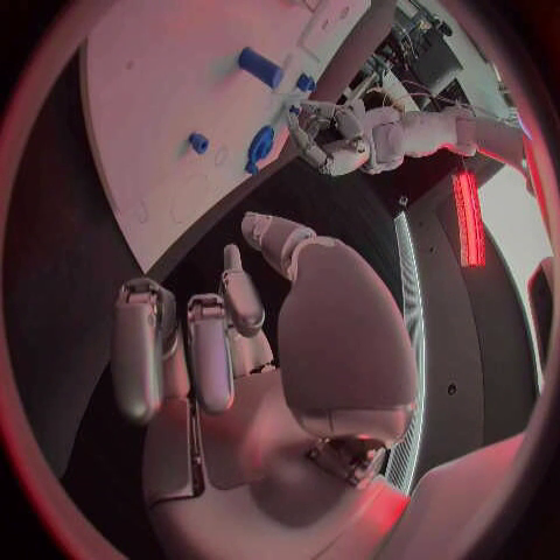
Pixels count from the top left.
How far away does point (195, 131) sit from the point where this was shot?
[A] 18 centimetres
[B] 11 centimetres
B
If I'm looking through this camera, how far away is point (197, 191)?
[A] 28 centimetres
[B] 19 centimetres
B
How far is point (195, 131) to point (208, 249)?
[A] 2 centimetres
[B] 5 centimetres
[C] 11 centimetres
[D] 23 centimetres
D
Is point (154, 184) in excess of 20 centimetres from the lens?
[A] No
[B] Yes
A
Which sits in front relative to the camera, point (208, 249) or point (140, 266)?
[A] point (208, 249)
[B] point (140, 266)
B
